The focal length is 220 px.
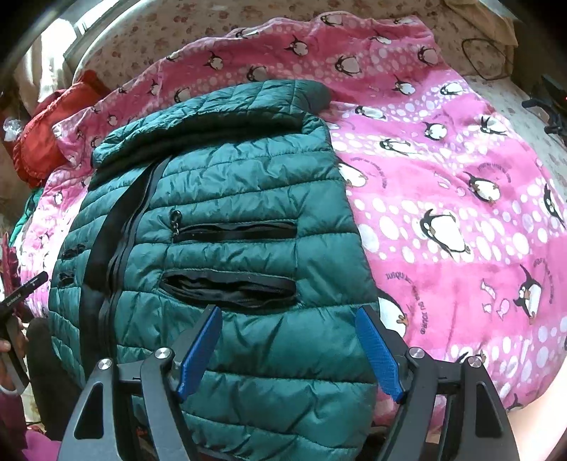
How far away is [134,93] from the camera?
368 millimetres

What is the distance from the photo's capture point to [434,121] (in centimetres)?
25.0

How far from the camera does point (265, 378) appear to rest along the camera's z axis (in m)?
0.12

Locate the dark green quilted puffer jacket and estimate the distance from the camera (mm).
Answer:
[227,220], 169 mm

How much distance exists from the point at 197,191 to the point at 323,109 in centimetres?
26.9

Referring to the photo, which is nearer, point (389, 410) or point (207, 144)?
point (389, 410)

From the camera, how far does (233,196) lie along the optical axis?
0.18 metres

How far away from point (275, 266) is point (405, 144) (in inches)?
10.01

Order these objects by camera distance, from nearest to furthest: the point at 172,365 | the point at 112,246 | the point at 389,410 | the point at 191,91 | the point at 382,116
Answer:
1. the point at 172,365
2. the point at 389,410
3. the point at 112,246
4. the point at 382,116
5. the point at 191,91

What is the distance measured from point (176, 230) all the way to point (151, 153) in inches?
7.05

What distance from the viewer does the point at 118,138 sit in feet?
0.95

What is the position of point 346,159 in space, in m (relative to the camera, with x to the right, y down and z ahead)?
(0.068, -0.102, 0.223)

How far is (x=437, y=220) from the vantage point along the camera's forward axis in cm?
17.3

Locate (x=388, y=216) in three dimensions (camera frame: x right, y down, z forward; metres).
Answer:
(0.092, -0.030, 0.178)

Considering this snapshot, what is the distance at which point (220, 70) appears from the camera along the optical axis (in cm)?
34.5

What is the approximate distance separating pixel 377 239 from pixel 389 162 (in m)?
0.12

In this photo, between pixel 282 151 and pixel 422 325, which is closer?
pixel 422 325

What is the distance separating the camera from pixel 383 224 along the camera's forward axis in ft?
0.57
